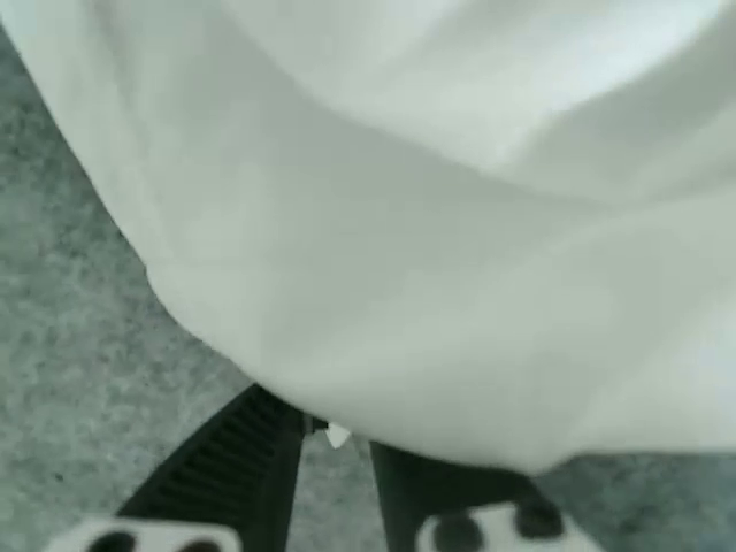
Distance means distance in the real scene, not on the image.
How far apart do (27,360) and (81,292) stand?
2.6cm

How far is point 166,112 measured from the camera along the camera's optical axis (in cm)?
12.8

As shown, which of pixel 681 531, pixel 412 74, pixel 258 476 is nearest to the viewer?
pixel 258 476

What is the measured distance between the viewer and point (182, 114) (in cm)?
12.8

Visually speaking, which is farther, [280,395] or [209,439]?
[280,395]

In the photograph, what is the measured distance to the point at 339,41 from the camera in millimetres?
120

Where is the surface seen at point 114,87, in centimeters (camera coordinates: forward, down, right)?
(12.4, -4.5, -6.0)

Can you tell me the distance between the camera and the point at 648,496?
153 millimetres

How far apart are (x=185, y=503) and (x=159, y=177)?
79 millimetres

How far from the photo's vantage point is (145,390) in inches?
5.44

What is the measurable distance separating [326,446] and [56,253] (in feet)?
0.276

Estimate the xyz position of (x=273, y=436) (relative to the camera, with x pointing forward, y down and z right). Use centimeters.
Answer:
(11.6, 3.5, -2.1)

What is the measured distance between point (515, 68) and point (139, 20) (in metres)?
0.088

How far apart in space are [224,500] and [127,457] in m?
0.064

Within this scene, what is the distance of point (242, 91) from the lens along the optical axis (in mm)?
126

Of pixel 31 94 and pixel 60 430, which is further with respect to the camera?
pixel 60 430

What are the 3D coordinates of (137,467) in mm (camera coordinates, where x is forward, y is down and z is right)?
(147, 53, -65)

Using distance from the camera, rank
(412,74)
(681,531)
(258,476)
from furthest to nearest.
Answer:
(681,531), (412,74), (258,476)

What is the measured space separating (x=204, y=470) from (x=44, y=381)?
0.207 ft

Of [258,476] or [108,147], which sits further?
[108,147]

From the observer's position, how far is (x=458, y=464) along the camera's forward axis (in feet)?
0.357

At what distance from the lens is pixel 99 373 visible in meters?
0.136

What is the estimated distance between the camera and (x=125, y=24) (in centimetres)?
11.9
